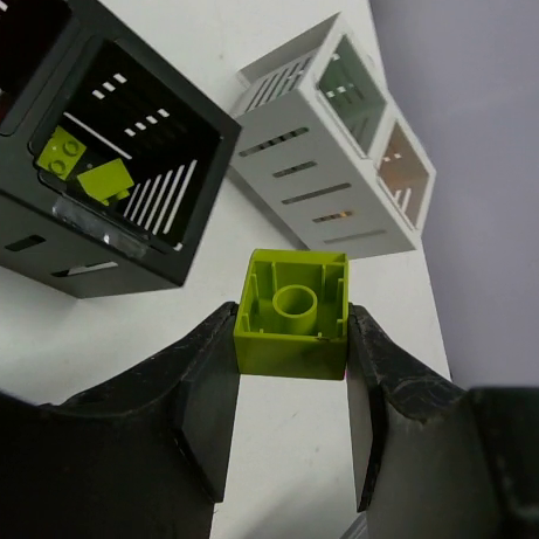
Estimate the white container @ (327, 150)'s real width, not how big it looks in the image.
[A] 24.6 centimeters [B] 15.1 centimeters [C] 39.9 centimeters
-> B
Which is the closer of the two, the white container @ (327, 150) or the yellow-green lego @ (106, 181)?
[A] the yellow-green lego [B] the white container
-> A
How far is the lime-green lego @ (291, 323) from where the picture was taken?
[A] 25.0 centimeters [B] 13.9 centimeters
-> B
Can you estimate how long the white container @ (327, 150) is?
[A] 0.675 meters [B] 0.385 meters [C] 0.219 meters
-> C
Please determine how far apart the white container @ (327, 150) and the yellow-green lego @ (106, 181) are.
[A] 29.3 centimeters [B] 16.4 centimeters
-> B
